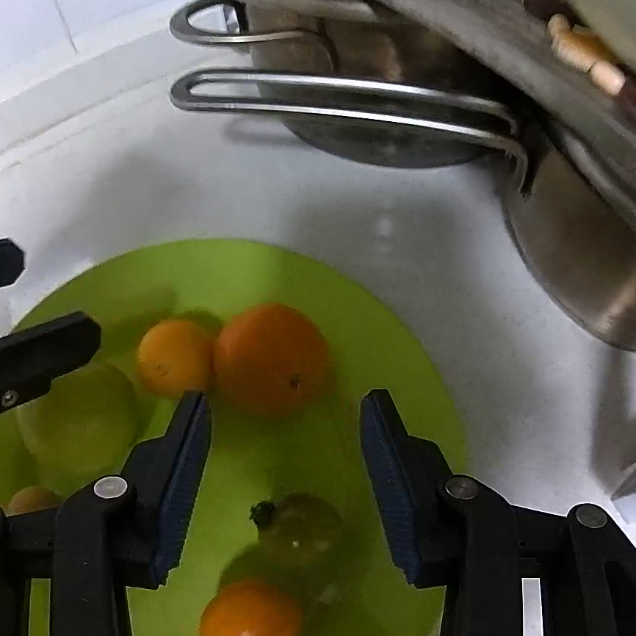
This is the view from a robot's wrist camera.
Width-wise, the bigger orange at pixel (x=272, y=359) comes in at 0.042 m.
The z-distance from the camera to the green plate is 0.119 m.
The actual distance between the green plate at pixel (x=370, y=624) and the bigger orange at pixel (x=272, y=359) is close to 0.102 m.
